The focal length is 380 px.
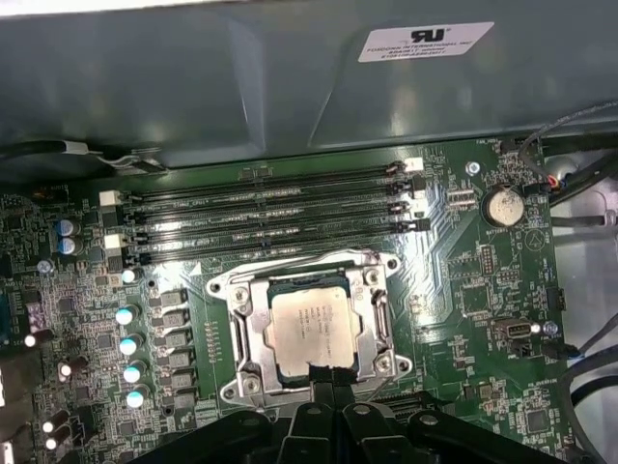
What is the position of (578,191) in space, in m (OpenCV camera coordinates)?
(0.164, -0.028, 0.228)

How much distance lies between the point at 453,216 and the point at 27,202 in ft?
0.736

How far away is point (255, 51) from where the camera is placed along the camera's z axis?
0.303 ft

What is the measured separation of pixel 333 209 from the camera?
0.669 ft

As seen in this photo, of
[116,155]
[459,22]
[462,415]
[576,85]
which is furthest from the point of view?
[462,415]

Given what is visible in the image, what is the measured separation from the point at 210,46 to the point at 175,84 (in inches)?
0.98

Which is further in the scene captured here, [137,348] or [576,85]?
[137,348]

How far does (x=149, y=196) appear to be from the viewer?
7.66 inches

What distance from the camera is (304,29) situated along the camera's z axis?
84 millimetres

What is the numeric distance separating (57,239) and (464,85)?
199 mm

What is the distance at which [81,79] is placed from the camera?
0.099 meters

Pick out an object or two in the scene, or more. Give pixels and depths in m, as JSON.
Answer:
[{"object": "cpu", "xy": [311, 329], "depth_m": 0.197}]

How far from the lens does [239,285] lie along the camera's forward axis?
19.7cm

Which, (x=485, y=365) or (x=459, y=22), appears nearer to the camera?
(x=459, y=22)

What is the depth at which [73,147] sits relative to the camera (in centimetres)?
15.0

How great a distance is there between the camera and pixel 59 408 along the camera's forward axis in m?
0.193

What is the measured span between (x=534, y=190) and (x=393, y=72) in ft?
0.470

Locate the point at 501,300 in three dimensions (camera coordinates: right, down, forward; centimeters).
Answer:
(11.0, 3.5, 21.5)
